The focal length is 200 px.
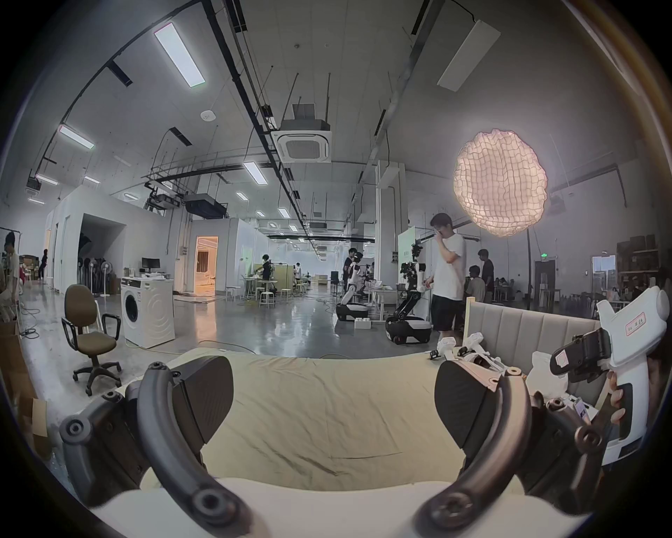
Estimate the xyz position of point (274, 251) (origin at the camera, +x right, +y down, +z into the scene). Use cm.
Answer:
(-247.8, -73.1, 773.3)

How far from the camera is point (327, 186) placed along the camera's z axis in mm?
7757

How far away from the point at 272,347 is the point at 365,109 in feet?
18.220

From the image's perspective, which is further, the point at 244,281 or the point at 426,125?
the point at 244,281

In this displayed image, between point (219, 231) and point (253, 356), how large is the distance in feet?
22.739

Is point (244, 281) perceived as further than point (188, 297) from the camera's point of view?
Yes

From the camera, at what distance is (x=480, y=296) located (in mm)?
2940

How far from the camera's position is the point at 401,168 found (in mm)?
6415

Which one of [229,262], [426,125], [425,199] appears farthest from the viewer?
[425,199]

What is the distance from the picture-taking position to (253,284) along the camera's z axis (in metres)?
6.719

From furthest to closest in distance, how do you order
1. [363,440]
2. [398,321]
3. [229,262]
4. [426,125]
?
[229,262], [426,125], [398,321], [363,440]

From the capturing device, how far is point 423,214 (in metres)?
7.606

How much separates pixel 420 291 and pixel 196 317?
4268 mm

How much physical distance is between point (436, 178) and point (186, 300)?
10.055 meters

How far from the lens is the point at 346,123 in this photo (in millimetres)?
4528

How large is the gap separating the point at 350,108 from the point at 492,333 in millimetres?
5445

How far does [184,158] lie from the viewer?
5105 millimetres

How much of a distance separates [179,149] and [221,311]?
580.8 centimetres

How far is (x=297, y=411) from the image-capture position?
2.035 ft

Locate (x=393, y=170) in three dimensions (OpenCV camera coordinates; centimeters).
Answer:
(134.1, -234.1, 420.0)

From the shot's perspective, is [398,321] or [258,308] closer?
[398,321]

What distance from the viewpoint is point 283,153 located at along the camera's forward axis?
3246mm

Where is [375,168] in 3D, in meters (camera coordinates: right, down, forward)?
(1.445, -3.793, 6.745)
